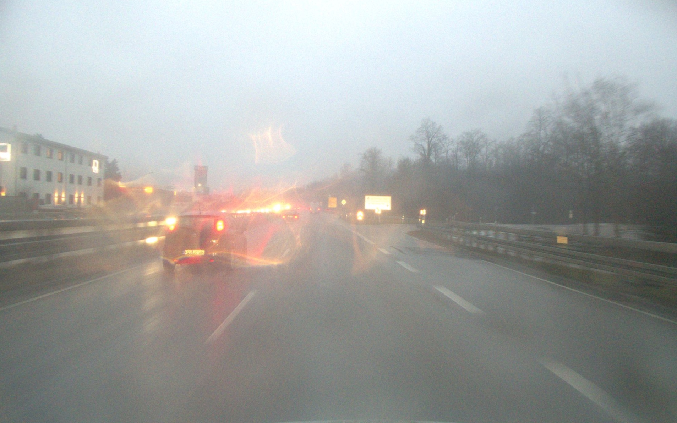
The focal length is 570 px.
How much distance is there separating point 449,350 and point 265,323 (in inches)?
107

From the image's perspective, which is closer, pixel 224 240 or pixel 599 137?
pixel 224 240

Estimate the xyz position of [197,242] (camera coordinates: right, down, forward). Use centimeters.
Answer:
(-306, 64, 1249)

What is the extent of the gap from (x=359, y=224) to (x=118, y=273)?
161 feet

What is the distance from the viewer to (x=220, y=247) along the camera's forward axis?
41.0 ft

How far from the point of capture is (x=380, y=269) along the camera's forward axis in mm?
66807

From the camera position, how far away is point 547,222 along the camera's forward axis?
15.6 m

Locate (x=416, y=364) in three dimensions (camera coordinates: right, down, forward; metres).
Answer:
(0.81, 1.51, 5.94)

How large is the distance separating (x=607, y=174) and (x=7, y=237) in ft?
115

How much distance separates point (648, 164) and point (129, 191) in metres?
45.0

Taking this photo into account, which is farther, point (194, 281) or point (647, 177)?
point (647, 177)

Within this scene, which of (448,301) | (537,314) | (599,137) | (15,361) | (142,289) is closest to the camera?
(15,361)

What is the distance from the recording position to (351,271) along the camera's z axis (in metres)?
66.9

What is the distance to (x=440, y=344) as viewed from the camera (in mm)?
6594

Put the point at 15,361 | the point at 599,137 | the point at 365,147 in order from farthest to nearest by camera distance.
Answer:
the point at 365,147 > the point at 599,137 > the point at 15,361

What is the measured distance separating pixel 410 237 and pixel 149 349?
61.3 meters

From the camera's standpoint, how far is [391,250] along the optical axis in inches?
2632

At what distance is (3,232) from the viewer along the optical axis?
1112cm

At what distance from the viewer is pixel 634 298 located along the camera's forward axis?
454 inches

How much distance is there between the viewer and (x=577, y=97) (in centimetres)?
3303

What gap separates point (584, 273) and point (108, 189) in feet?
159

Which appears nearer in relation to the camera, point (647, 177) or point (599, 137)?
point (647, 177)

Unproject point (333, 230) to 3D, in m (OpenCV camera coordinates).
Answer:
(-0.51, 1.90, 60.40)
